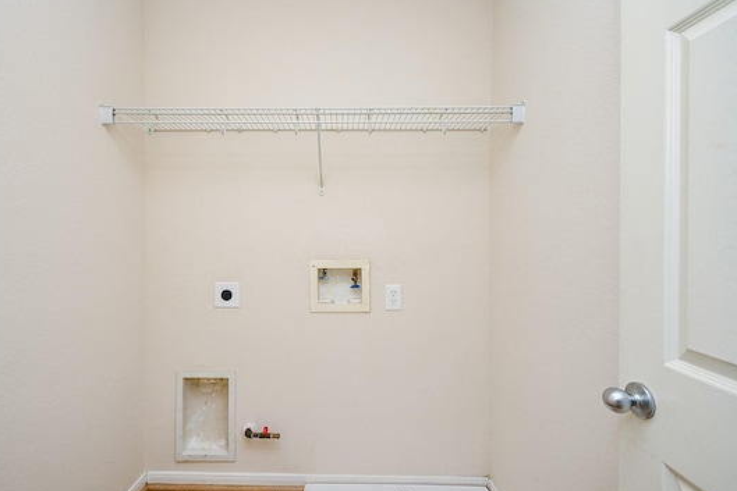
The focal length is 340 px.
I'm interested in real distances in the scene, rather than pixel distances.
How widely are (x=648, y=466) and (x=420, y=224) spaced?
1179 millimetres

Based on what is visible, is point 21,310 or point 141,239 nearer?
point 21,310

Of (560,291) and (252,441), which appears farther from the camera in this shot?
(252,441)

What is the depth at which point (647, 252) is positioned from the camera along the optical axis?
29.3 inches

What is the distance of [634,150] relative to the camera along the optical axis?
0.77 m

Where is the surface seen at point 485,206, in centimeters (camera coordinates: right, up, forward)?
(57, 20, 177)

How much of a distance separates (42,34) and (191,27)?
73 cm

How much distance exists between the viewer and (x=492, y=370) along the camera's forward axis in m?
1.76

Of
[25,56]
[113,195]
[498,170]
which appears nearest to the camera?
[25,56]

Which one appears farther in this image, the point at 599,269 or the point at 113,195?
the point at 113,195

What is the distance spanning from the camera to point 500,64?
164 centimetres

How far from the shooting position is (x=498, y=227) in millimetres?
1685

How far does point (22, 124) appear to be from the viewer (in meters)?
0.97

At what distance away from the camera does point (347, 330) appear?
1.73 meters

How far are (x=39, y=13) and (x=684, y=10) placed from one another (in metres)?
1.72

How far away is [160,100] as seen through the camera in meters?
1.61

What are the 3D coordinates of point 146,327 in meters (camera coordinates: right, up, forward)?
(-1.13, -0.41, 1.65)

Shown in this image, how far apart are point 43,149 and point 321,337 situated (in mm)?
1333

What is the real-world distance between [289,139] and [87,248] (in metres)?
0.98

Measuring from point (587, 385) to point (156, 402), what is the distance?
73.0 inches

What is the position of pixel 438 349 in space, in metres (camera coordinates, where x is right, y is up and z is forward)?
(0.33, -0.52, 1.76)

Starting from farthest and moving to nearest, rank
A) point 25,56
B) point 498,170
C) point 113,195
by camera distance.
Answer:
point 498,170
point 113,195
point 25,56

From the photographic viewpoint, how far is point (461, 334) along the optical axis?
5.83 ft
